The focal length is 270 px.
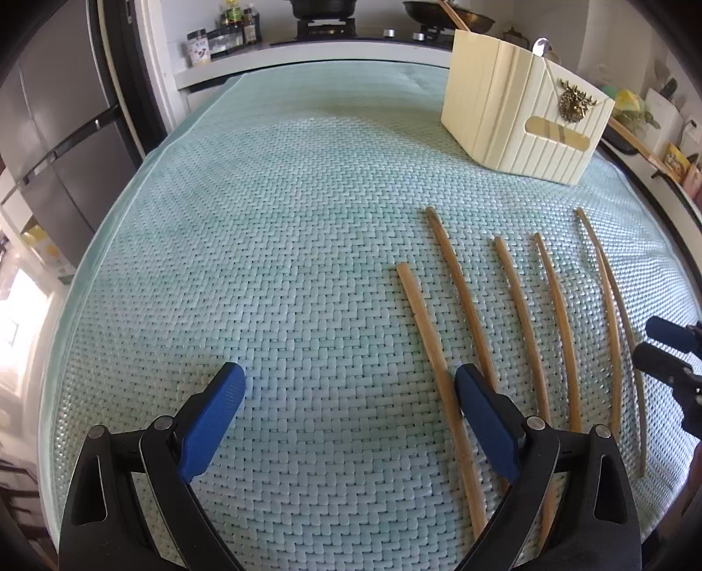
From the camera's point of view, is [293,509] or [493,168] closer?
[293,509]

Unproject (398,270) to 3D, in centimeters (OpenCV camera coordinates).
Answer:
(2.7, -1.1, 14.5)

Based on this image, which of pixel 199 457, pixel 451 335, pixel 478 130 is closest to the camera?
pixel 199 457

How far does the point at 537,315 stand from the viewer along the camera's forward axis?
13.0 cm

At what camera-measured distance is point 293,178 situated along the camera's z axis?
0.194 metres

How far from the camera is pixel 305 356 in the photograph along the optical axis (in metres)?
0.120

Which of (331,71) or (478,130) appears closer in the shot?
(478,130)

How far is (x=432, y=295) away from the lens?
0.138 meters

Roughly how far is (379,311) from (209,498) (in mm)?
122

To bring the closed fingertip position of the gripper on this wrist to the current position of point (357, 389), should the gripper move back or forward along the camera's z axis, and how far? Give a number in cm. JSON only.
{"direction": "back", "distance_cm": 1.8}

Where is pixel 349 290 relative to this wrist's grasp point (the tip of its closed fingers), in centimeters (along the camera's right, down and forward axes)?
(0.1, -3.5, 0.9)

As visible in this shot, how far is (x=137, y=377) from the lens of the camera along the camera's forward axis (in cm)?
10.9

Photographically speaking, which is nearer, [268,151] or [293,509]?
[293,509]

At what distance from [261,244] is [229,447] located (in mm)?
114

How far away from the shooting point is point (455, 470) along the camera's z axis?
0.297ft

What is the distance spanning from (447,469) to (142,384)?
15.5 cm

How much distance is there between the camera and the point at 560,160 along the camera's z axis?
18.7 centimetres

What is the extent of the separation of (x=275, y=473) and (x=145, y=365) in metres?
0.091

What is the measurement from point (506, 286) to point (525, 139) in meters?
0.149

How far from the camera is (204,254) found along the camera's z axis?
0.507 ft

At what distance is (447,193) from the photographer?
18.6 centimetres

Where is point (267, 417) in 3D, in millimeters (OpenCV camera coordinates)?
(-35, 54, 104)

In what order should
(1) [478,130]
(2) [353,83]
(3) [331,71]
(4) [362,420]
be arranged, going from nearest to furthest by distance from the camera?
(4) [362,420] → (1) [478,130] → (2) [353,83] → (3) [331,71]

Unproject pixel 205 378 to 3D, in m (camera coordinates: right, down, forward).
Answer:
(-0.069, 0.042, 0.113)

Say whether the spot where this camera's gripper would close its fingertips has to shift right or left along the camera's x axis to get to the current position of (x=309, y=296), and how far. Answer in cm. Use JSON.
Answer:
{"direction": "left", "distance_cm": 2.0}

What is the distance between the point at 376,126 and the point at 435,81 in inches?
12.85

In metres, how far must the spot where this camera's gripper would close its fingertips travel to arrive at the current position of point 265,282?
0.061
